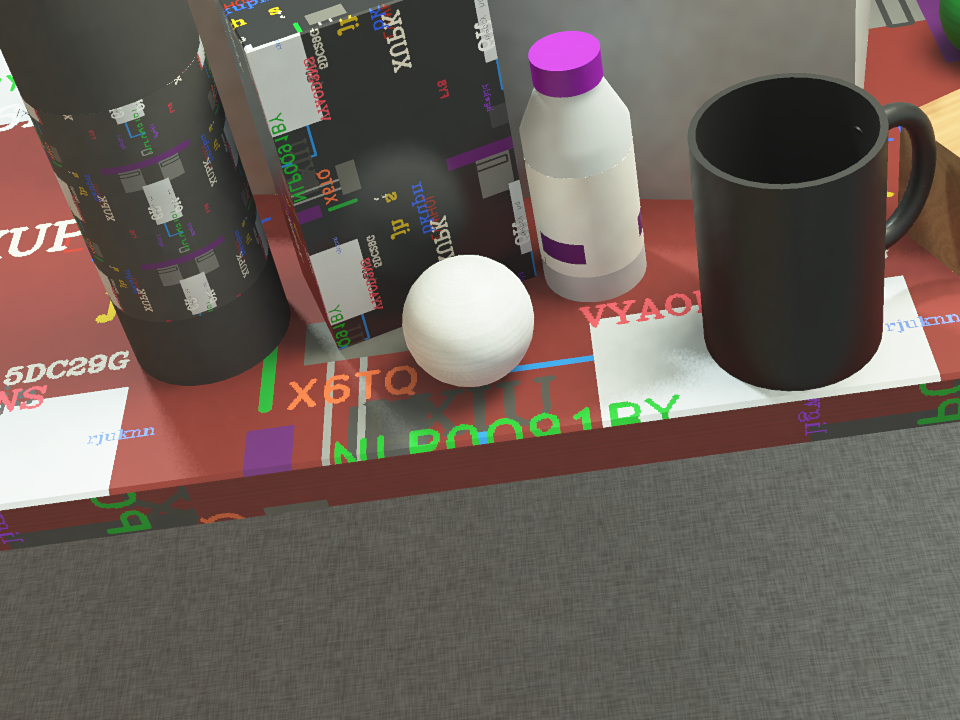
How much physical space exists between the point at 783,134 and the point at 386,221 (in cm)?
17.3

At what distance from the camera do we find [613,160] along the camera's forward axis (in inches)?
25.06

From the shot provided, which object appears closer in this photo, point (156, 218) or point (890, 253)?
point (156, 218)

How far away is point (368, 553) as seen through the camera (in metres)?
1.707

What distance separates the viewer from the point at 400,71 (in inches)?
24.00

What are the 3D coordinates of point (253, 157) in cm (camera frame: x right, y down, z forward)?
(-11.7, -10.4, 77.2)

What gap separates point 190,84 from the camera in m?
0.603

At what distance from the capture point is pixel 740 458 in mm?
1719

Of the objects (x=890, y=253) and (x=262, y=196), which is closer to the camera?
(x=890, y=253)

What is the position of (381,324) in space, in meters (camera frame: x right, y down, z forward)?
(-0.045, -0.016, 0.688)

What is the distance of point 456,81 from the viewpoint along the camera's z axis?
0.622 metres

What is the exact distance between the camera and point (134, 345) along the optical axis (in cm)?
68.8

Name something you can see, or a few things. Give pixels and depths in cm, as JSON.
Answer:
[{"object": "bottle", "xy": [581, 172], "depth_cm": 63.5}, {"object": "ball", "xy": [468, 321], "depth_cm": 61.8}]

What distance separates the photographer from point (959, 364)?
620mm

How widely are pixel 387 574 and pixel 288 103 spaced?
3.717 ft

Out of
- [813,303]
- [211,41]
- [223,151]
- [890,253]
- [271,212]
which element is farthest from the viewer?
[271,212]

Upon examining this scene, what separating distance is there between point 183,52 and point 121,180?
58 millimetres

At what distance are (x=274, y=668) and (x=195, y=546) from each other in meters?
0.217
